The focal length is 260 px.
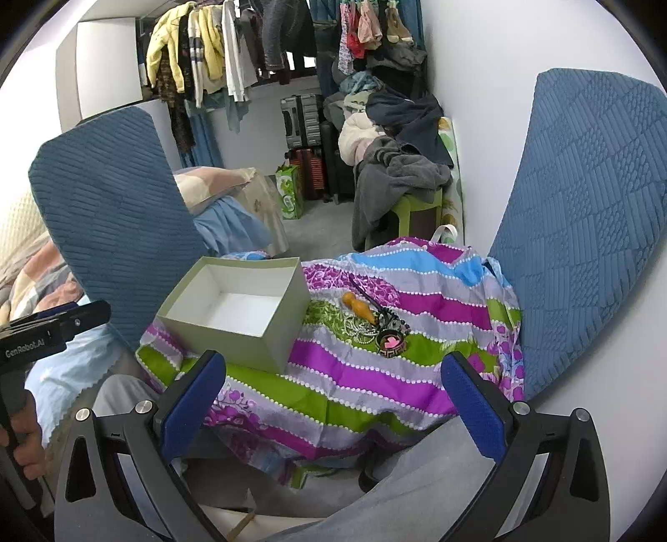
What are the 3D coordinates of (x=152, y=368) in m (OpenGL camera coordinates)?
(-0.334, -0.169, -0.372)

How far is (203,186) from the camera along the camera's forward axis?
653 millimetres

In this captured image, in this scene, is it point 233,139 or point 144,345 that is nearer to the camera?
point 144,345

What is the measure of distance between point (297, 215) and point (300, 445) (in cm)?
156.8

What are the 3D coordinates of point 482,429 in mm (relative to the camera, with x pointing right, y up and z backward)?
(54, -54, -68)

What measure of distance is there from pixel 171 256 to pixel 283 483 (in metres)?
0.68

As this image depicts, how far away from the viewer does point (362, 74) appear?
123.9cm

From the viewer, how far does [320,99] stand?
153.5 cm

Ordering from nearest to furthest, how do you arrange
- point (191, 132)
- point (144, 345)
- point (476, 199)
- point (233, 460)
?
point (144, 345) → point (233, 460) → point (476, 199) → point (191, 132)

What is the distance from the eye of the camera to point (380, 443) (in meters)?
0.42

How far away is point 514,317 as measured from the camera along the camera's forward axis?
0.36 m

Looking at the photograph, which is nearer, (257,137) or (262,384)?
(262,384)

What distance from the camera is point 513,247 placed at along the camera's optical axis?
417 mm

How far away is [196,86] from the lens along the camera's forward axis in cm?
101.3

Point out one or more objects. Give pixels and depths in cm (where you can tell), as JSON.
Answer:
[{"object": "patterned bangle", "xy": [391, 342]}, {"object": "jewelry", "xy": [359, 329], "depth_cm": 46.1}]

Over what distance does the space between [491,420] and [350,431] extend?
0.33 meters

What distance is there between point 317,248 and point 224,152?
5.960 feet

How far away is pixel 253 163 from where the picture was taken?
240.0 cm
